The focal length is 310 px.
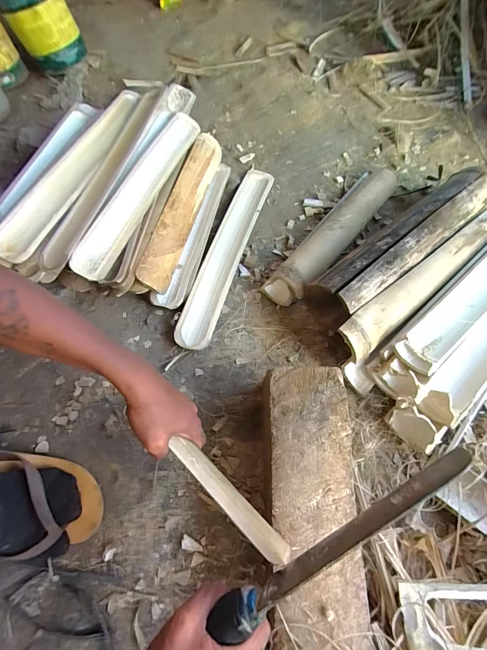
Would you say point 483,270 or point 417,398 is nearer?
point 417,398

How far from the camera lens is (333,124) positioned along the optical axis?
85.7 centimetres

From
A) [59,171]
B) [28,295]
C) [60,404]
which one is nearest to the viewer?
[28,295]

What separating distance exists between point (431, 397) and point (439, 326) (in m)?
0.121

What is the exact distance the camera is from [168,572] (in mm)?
427

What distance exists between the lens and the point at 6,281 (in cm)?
29.7

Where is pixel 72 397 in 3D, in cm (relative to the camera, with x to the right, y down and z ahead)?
(-28.8, 12.2, 52.5)

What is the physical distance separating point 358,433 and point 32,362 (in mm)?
565

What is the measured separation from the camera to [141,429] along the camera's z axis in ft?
1.119

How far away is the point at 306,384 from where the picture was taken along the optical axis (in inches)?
17.01

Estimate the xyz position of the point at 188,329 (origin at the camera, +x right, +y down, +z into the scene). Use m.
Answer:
(-0.097, 0.008, 0.555)

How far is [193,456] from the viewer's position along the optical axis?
1.199 feet

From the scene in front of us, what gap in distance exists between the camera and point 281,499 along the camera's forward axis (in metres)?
0.383

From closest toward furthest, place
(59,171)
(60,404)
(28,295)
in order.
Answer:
(28,295), (60,404), (59,171)

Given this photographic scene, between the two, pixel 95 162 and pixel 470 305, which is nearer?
pixel 470 305

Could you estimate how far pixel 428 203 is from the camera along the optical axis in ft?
1.988

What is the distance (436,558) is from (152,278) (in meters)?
0.575

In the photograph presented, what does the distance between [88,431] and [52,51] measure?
3.534 feet

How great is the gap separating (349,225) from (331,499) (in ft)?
1.709

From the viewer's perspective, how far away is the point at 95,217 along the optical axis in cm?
51.7

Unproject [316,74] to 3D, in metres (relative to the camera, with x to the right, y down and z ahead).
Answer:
(0.228, -0.783, 0.973)

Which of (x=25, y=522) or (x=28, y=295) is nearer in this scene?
(x=28, y=295)

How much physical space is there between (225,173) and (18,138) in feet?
1.734
